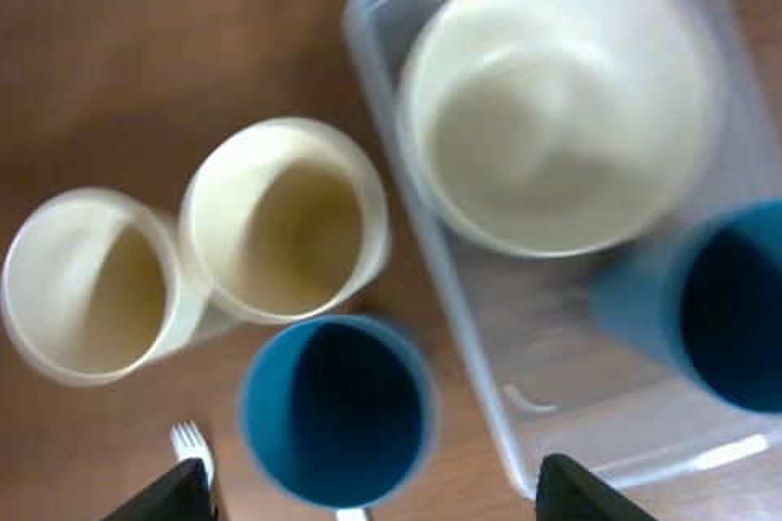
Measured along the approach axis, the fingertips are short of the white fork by 26 centimetres.
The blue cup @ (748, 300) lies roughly 31 centimetres from the fingertips.
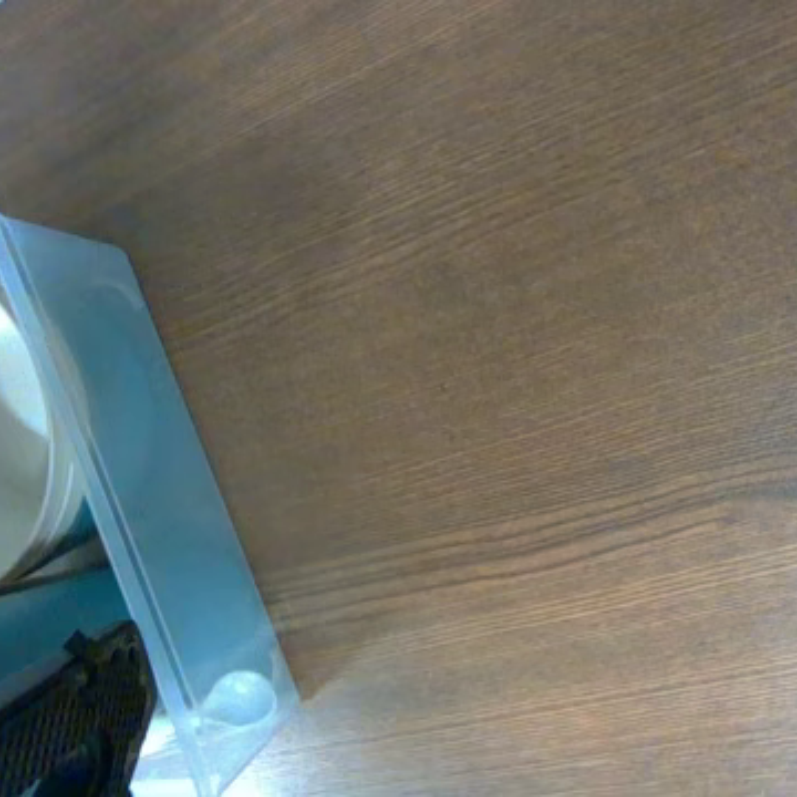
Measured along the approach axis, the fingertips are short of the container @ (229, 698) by 19 centimetres.
